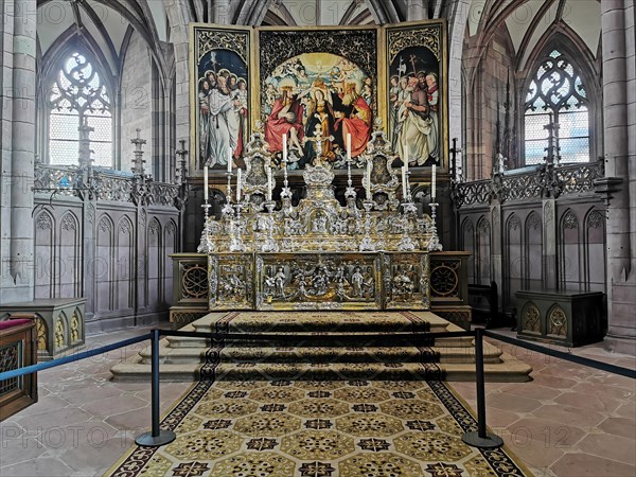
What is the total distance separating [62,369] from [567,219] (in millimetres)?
9449

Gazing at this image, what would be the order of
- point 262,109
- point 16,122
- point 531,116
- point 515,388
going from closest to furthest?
point 515,388 → point 16,122 → point 262,109 → point 531,116

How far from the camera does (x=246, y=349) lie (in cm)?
642

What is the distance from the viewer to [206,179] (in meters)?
7.98

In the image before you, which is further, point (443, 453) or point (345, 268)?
point (345, 268)

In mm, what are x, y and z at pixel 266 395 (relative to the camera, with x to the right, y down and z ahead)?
(-586, 1794, 5281)

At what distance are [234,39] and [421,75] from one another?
12.4 ft

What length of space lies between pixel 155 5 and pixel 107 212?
8.55 meters

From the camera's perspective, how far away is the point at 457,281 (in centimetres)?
801

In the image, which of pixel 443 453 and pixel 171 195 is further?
pixel 171 195

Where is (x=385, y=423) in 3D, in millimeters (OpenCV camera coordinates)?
(645, 1772, 4441)

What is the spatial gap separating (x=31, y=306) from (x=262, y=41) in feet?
21.0

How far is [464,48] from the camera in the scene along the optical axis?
15930 millimetres

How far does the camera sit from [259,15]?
13141 millimetres

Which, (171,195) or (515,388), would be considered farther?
(171,195)

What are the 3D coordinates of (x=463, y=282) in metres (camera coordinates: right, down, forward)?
(2.51, 0.76, 7.98)

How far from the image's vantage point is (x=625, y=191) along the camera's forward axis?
7543 millimetres

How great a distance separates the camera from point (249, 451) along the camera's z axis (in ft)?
12.6

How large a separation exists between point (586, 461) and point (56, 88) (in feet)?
64.7

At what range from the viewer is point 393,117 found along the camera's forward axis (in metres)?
9.16

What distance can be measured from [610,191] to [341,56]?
550cm

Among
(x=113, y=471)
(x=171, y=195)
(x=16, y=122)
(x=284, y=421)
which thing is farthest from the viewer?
(x=171, y=195)

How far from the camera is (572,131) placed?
17.7 meters
